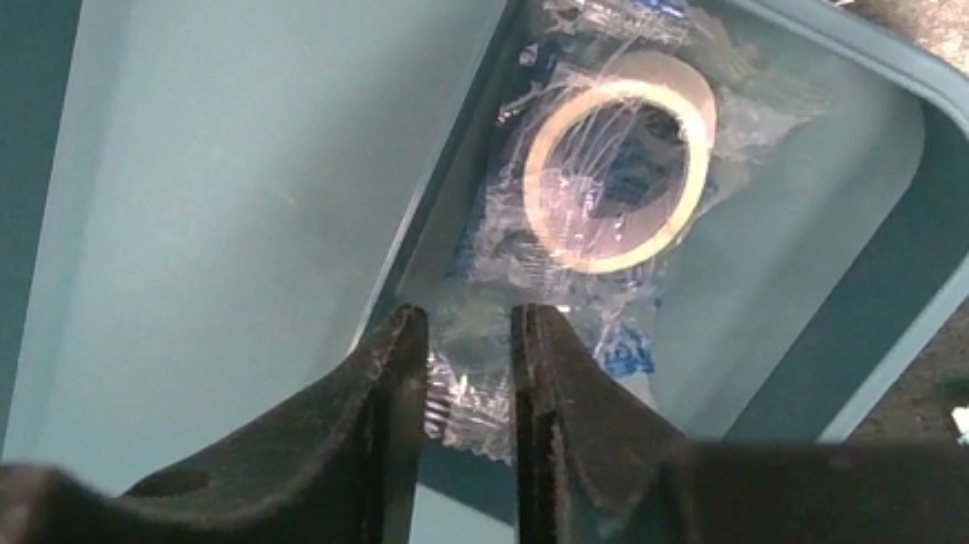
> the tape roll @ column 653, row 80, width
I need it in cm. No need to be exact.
It measures about 4 centimetres.
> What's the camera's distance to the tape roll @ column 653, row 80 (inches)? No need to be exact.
Roughly 5 inches from the viewpoint.
